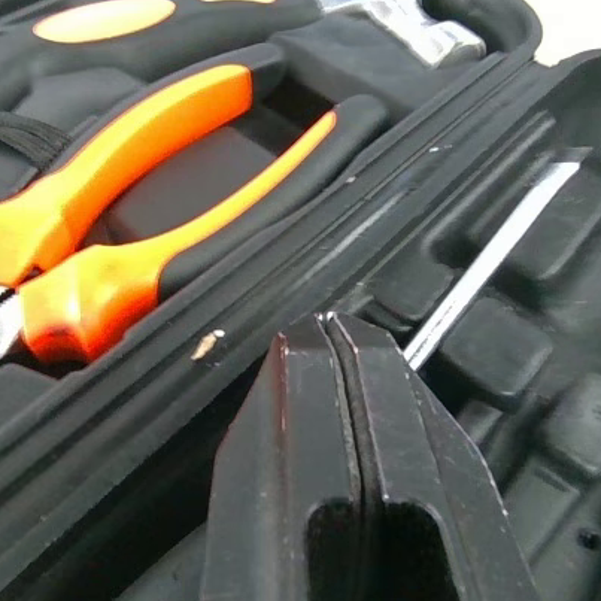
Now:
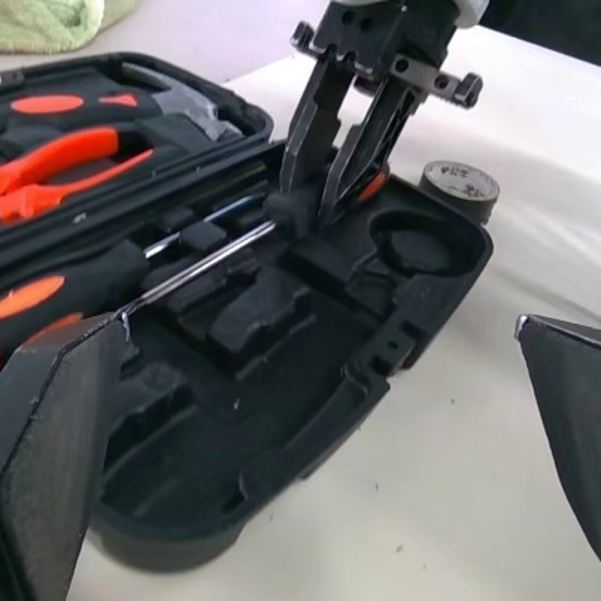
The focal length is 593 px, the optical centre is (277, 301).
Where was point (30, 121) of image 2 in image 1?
[76, 63]
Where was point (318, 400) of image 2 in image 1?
out of view
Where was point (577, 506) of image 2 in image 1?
on the gripper
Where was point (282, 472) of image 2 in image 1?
out of view
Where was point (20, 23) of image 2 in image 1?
out of view
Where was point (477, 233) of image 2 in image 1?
out of view
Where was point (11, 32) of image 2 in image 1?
out of view
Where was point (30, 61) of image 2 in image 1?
out of view
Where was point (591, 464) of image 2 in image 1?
on the gripper
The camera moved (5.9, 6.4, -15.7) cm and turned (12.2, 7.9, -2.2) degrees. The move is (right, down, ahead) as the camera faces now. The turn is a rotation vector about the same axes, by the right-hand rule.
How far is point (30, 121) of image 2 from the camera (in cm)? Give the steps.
In image 1: (76, 63)
Lens distortion: small
With the camera's turn undone = (76, 63) rotated by (-12.2, -7.9, 2.2) degrees = (3, 182)
Shift in y = 182 - 121 = 61 px
Pixels from centre = 182 - 301 = -119 px
Depth = (focal length * move down - pixels from centre * move ahead) / shift = (593 * 6.4 - (-119) * (-15.7)) / 61 = (3795.2 - 1868.3) / 61 = 1926.9 / 61 = 31.6 cm
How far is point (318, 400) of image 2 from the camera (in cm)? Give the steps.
In image 1: out of view, so can't triangulate
Estimated depth ≈ 21.6 cm
